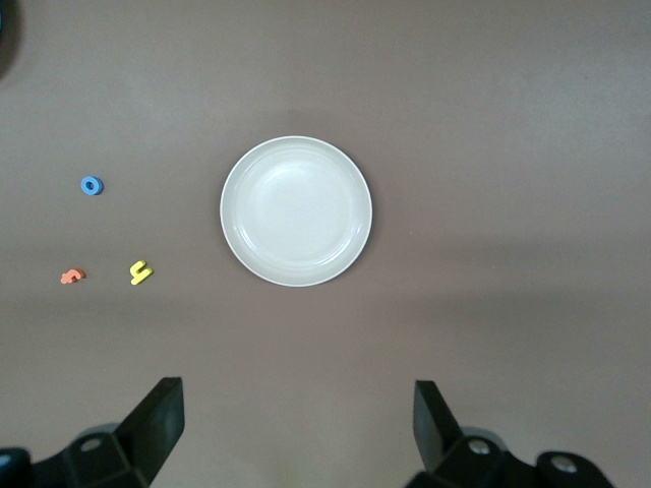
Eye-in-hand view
### what is distance of the beige plate at <296, 210> to the camera
approximately 21.0 inches

### camera to the spot at pixel <397, 399> distance pls
approximately 23.3 inches

### In terms of distance to the camera, which is greater: the spot at pixel <138, 84> or the spot at pixel <601, 455>?
the spot at pixel <601, 455>

